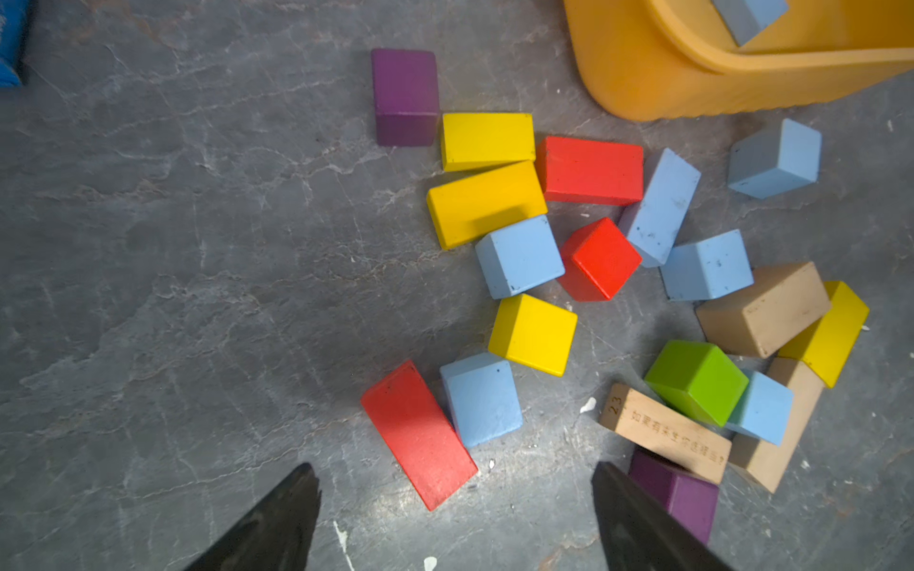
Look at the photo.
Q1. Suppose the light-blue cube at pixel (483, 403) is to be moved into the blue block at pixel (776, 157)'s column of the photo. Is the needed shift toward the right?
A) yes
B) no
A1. A

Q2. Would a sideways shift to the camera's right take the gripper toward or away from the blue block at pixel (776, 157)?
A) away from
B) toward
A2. B

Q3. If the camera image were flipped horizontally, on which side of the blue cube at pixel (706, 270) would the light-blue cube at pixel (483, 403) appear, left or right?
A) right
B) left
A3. A

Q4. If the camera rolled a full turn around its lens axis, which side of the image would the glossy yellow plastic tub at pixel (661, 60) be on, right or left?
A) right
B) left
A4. A

